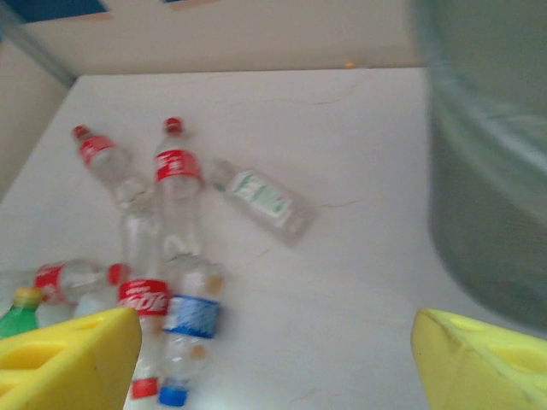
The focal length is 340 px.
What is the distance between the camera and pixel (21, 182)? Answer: approx. 67.5 centimeters
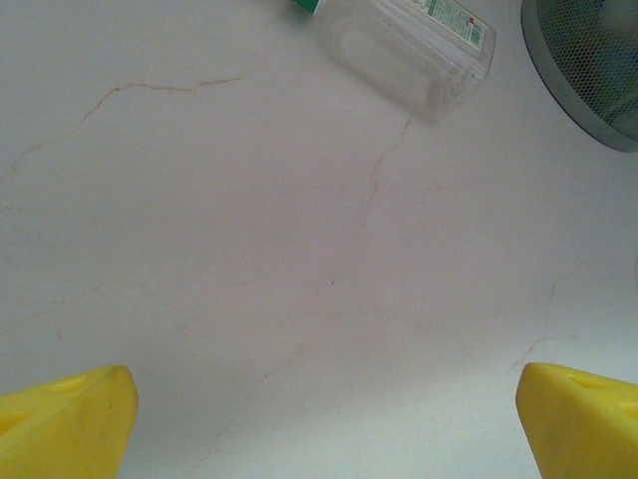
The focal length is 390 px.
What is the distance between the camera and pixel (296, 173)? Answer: approx. 23.3 centimeters
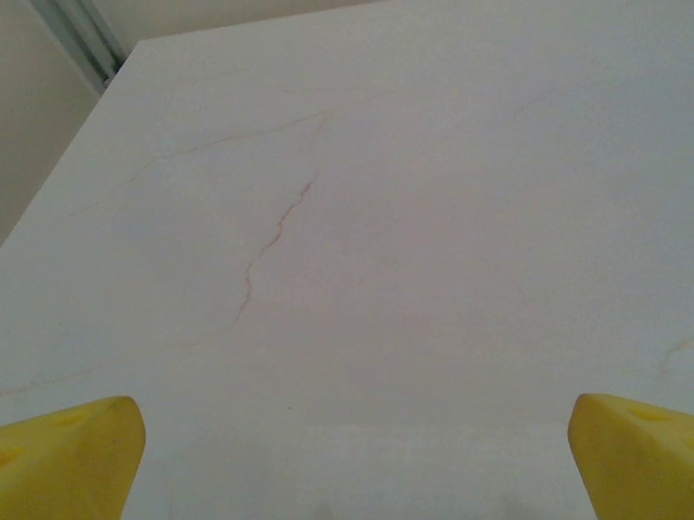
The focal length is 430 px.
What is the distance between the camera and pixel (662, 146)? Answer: approx. 22.1 centimeters
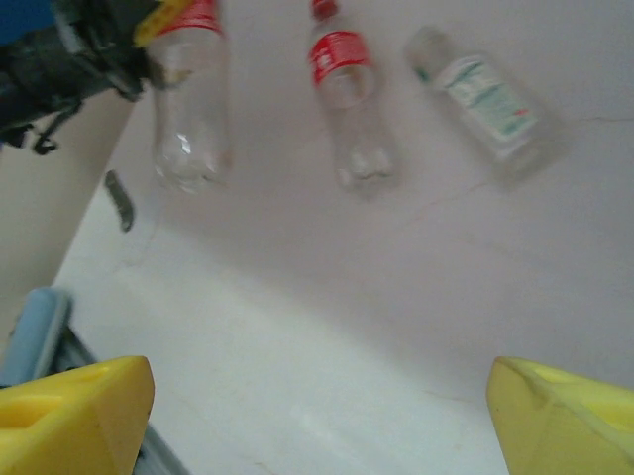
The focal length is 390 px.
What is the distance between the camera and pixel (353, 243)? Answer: approx. 38.5 centimeters
